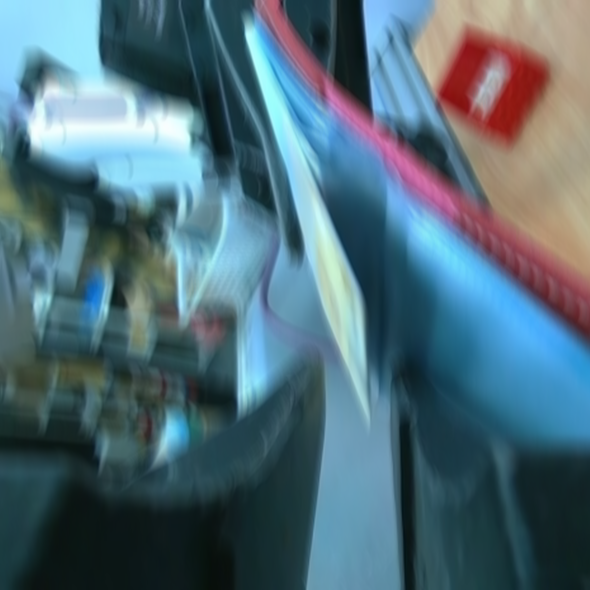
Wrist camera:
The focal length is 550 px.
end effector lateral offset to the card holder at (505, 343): right 3.0 cm
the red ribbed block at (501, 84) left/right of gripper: right
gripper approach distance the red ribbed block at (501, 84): 30.7 cm
